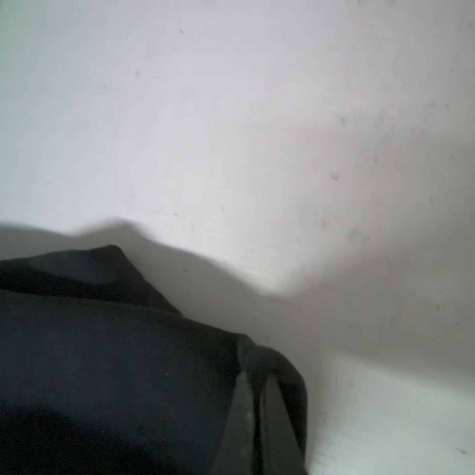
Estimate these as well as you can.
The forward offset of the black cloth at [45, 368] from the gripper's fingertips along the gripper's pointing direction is 1 inch.
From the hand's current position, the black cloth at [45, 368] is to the left.
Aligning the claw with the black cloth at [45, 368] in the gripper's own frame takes 10.0 cm left and 2.4 cm down.
